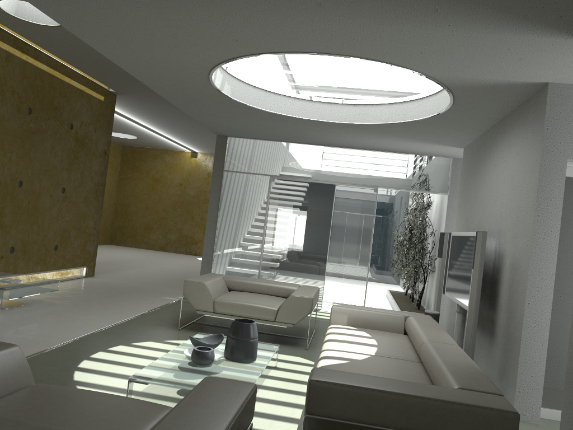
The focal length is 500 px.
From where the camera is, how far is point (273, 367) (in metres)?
4.60

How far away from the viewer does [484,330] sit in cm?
498

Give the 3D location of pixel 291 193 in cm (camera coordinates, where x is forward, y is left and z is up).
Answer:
(821, -8, 36)

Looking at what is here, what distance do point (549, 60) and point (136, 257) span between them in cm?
1153

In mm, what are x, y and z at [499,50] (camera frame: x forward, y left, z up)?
(3458, -1487, 1144)

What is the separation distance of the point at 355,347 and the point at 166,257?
1087 centimetres

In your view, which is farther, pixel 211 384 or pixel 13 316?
pixel 13 316

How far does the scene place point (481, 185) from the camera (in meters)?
5.80

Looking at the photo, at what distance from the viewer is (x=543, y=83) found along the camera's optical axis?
401 cm

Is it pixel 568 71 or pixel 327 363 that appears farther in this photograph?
pixel 568 71

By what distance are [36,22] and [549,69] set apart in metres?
5.37

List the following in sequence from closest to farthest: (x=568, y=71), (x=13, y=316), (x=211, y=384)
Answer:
(x=211, y=384)
(x=568, y=71)
(x=13, y=316)

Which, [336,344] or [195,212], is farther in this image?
[195,212]

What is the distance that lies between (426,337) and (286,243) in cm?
450

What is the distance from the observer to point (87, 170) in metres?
8.31

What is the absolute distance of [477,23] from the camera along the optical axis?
3075 millimetres

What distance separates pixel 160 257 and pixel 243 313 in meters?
8.91

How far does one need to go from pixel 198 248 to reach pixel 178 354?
39.4 ft

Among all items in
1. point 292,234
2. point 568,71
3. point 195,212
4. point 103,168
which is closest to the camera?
point 568,71

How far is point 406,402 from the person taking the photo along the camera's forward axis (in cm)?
240

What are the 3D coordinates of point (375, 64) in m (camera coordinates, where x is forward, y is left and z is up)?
(4.84, -0.86, 1.47)

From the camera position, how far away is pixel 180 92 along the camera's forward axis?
5.75m

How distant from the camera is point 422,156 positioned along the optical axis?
26.2ft
